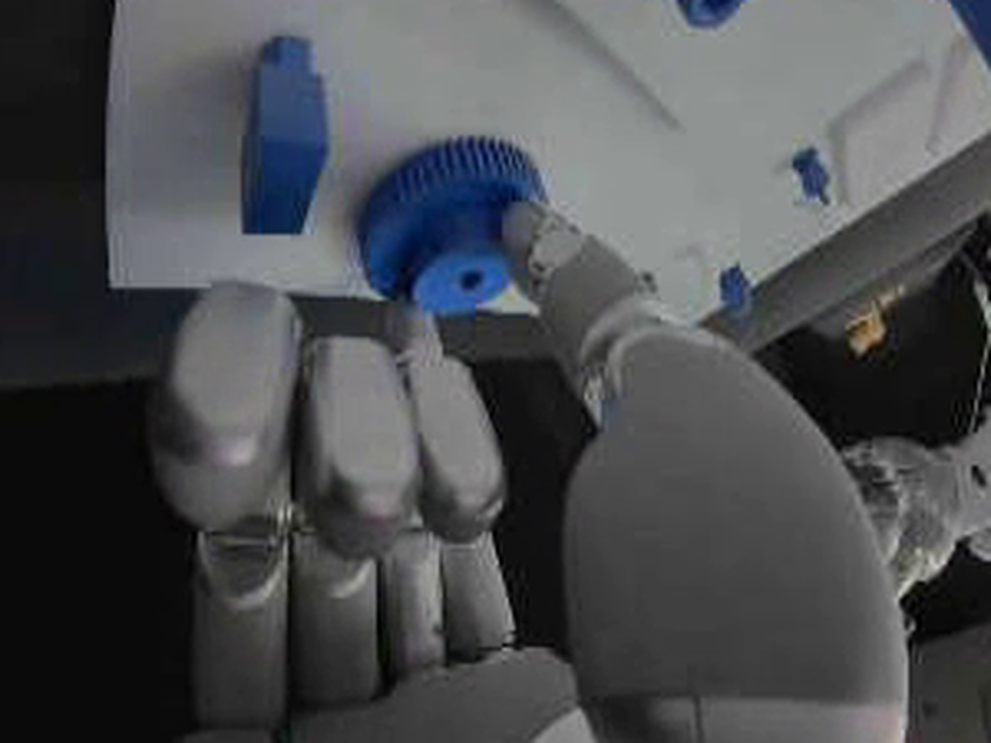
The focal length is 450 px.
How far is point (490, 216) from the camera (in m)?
0.127
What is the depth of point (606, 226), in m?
0.177
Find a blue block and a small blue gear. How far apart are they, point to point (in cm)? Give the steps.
Blue block: pixel (282, 143), depth ≈ 6.2 cm
Small blue gear: pixel (431, 232), depth ≈ 12.6 cm
Offset across the image ≈ 1.4 cm
Depth offset = 12.6 - 6.2 = 6.4 cm
Distance = √(offset across the image² + depth offset²) = √(1.4² + 6.4²) = 6.6 cm
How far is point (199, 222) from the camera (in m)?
0.100
